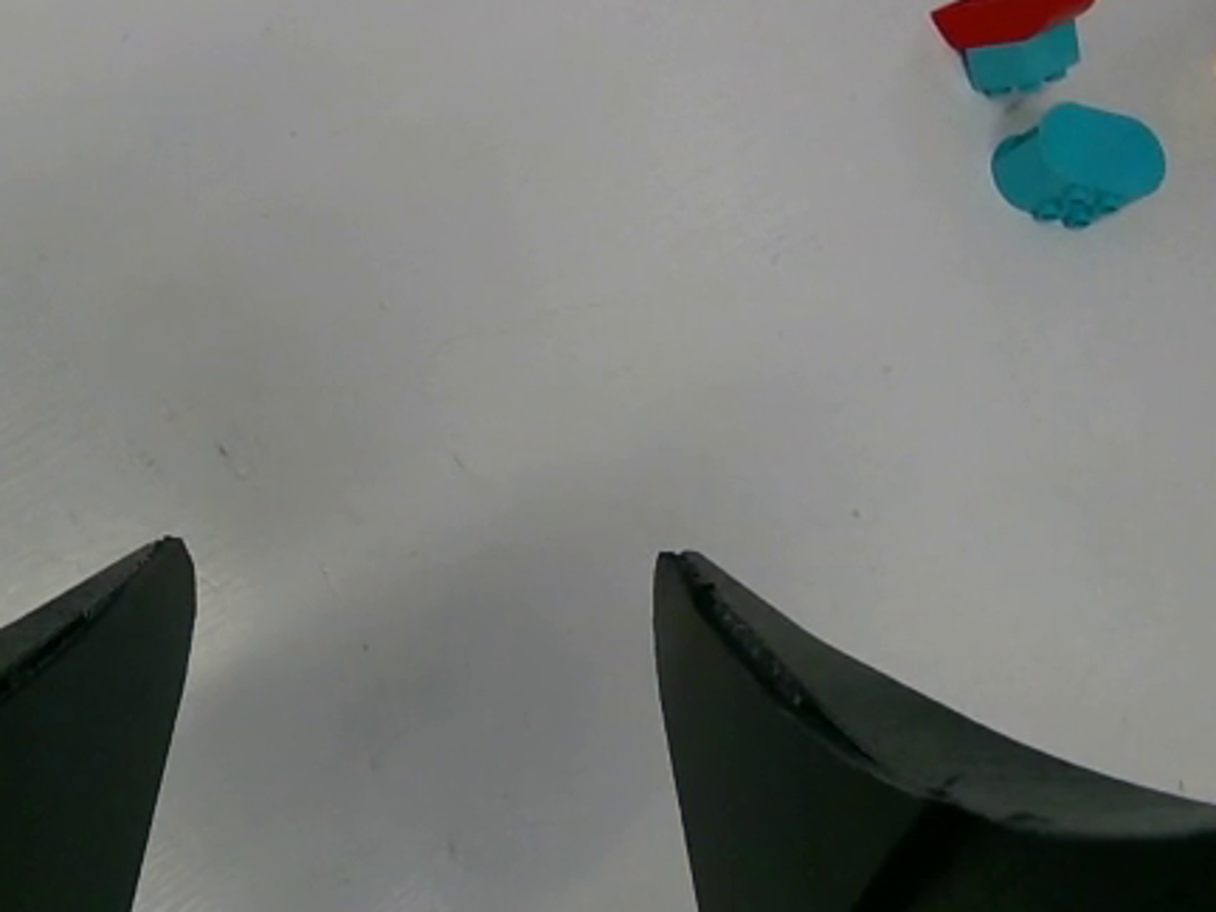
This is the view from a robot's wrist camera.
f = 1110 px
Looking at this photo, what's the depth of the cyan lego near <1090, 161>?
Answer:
46.5 centimeters
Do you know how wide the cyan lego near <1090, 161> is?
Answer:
6.4 centimeters
